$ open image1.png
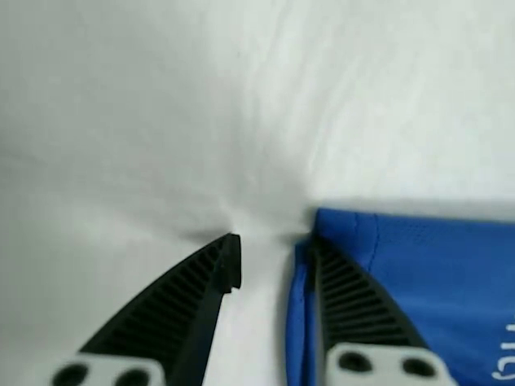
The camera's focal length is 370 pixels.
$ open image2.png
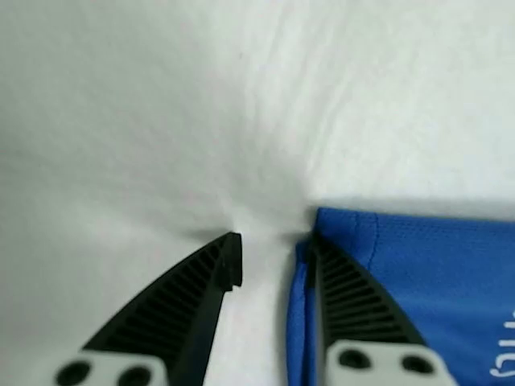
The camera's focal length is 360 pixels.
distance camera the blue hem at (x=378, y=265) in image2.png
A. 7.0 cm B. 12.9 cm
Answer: B
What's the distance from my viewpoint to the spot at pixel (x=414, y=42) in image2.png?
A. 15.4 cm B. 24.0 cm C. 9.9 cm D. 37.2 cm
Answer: C
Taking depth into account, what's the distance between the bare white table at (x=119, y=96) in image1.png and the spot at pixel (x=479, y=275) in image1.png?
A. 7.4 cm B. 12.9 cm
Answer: B
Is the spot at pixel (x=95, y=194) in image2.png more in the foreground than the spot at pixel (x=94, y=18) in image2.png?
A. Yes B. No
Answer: B
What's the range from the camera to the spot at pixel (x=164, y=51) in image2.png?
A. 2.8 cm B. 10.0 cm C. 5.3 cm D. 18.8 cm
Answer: B
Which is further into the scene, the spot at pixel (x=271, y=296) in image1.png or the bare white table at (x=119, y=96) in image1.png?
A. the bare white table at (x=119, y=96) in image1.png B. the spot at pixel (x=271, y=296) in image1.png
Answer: B
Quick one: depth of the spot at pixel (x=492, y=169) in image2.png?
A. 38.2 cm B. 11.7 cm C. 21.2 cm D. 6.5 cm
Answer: B
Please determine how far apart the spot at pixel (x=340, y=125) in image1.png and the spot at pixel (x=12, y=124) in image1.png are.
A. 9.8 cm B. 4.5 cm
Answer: A
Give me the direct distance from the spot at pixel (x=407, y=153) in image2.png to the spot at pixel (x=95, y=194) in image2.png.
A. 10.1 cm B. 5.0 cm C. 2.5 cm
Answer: A
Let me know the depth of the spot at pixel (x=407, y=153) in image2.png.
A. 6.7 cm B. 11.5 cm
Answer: B
